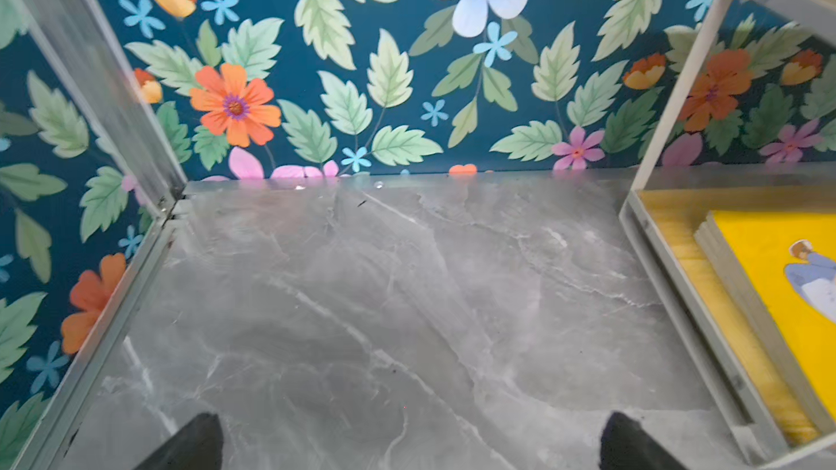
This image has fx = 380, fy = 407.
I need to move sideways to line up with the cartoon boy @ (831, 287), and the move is 287 millimeters to the right.
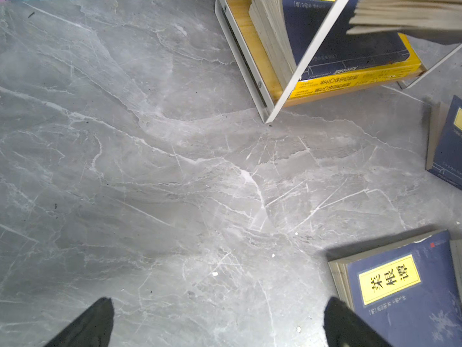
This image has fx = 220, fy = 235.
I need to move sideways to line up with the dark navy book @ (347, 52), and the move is 159 millimeters to the right.
